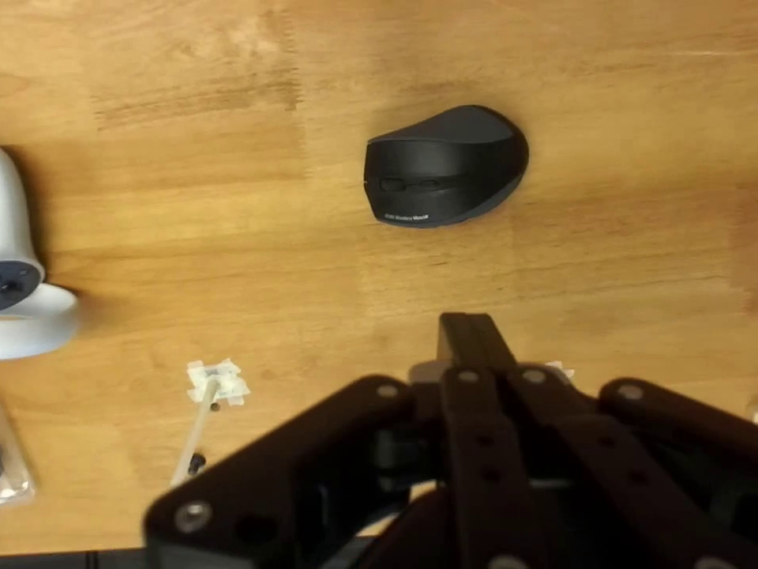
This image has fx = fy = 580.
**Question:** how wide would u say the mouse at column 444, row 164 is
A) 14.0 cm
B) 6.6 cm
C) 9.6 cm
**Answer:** B)

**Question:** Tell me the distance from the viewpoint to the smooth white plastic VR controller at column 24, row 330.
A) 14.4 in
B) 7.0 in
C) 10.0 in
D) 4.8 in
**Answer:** A)

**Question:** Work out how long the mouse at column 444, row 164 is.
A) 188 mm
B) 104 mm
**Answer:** B)

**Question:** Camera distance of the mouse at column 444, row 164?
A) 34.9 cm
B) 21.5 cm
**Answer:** A)

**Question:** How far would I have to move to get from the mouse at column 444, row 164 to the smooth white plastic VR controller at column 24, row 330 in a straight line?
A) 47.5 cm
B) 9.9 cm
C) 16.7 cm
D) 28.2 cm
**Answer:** D)

